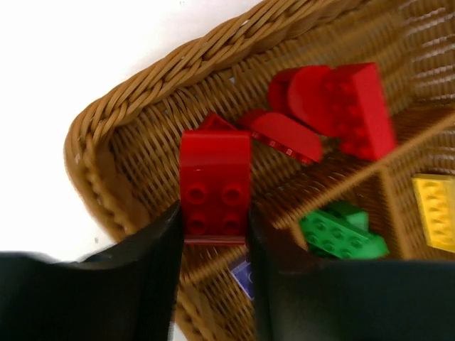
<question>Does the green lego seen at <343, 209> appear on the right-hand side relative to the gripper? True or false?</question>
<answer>True.</answer>
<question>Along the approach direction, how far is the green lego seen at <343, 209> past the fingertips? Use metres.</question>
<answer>0.049 metres.</answer>
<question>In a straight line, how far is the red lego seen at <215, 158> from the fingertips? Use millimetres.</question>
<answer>35 millimetres.</answer>
